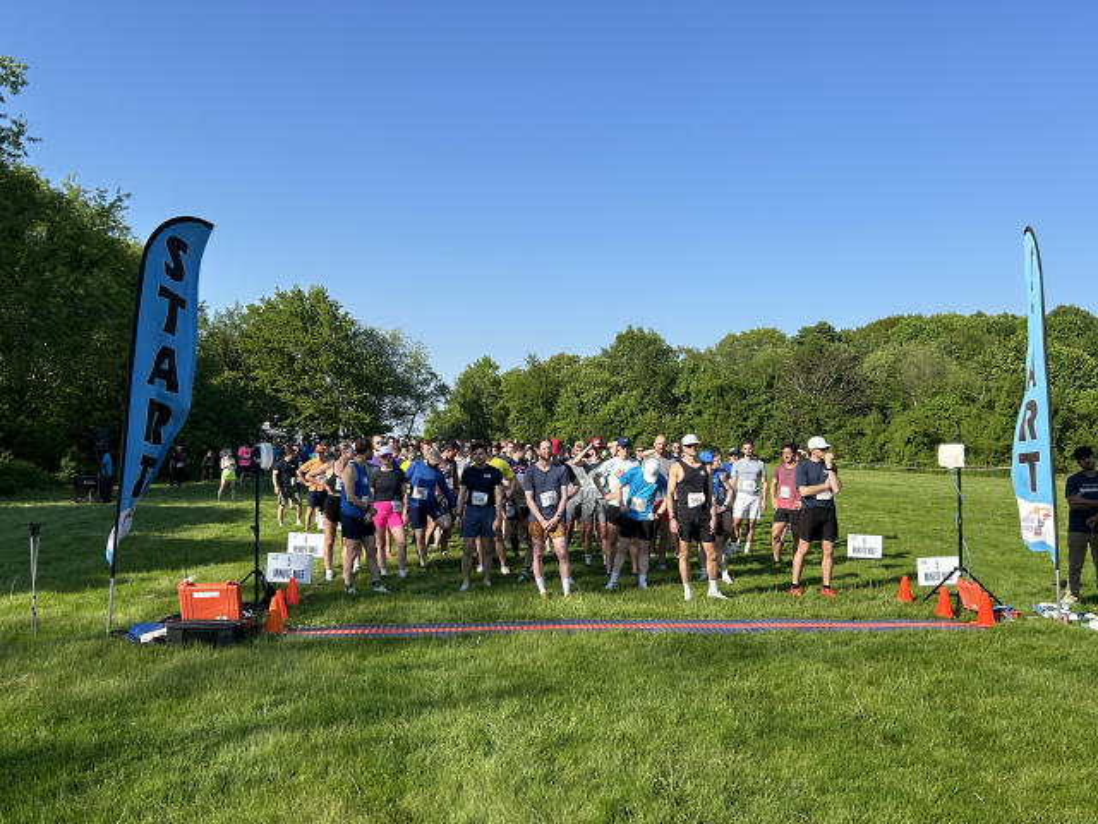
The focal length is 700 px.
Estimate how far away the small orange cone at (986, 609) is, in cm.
785.9
